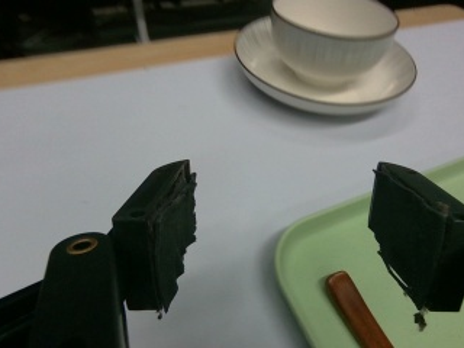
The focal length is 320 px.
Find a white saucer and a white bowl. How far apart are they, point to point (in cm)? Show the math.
White saucer: pixel (367, 92), depth ≈ 31.2 cm
White bowl: pixel (347, 22), depth ≈ 32.1 cm
Difference across the image ≈ 7.6 cm
Depth difference = 32.1 - 31.2 = 0.9 cm
Straight-line distance = √(difference across the image² + depth difference²) = √(7.6² + 0.9²) = 7.7 cm
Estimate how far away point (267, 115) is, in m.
0.292
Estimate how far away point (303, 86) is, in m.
0.311
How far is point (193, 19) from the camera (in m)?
1.911
